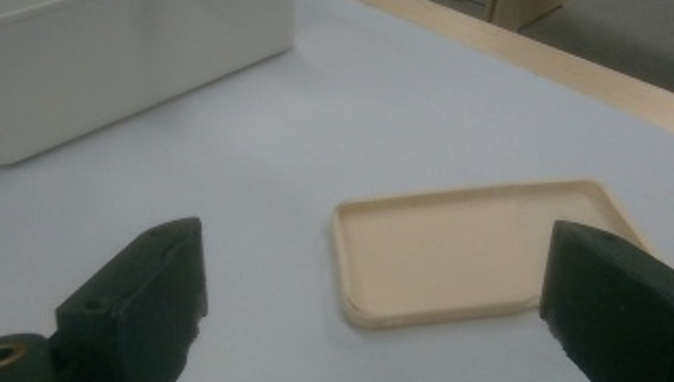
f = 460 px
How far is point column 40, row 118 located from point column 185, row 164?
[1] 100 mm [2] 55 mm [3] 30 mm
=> [1]
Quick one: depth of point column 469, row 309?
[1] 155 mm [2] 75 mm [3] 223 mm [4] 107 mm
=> [3]
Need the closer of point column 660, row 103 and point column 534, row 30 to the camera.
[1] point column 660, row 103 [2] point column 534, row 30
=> [1]
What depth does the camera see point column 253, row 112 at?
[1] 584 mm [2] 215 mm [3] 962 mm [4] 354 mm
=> [4]
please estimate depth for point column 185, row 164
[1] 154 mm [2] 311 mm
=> [2]
